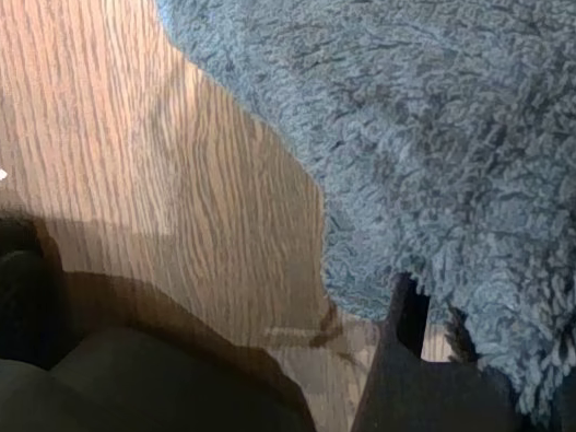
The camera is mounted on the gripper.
[request] What's the camera depth reading for the surface at (x=173, y=143) (m)? No need to be exact.
[reply] 0.52 meters
[request] Looking at this photo, what's the depth of the surface at (x=241, y=242) (m)? No need to be exact.
[reply] 0.55 meters
[request] What distance is there between the surface at (x=267, y=334) and the surface at (x=173, y=143) (m)? No need to be exact.
[reply] 0.17 meters
[request] Estimate how far from the lens the surface at (x=56, y=224) is. Answer in m. No need to be exact.
[reply] 0.57 meters
[request] Range to the surface at (x=267, y=333) (m)? No need to be exact.
[reply] 0.58 meters
[request] The surface at (x=267, y=334) is how far from the camera (m)? No need to be exact.
[reply] 0.58 meters
[request] distance camera the surface at (x=112, y=346)
Answer in m. No need to be exact.
[reply] 0.52 meters
[request] Give me the depth of the surface at (x=258, y=336). Answer in m. No need to be exact.
[reply] 0.59 meters
